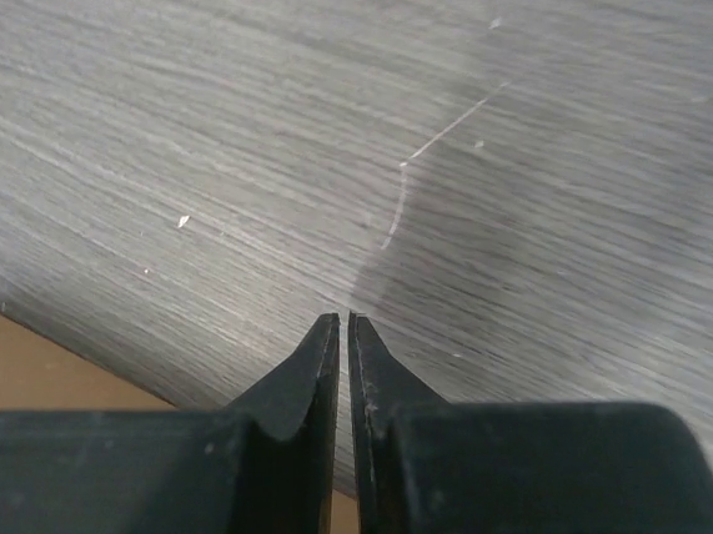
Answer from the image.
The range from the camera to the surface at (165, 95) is 181 mm.
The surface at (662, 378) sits 143 mm from the camera.
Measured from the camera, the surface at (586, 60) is 137 mm away.
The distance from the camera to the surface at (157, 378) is 202 mm.
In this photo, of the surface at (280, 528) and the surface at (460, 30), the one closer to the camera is the surface at (280, 528).
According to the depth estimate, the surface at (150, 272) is 195 mm from the camera.
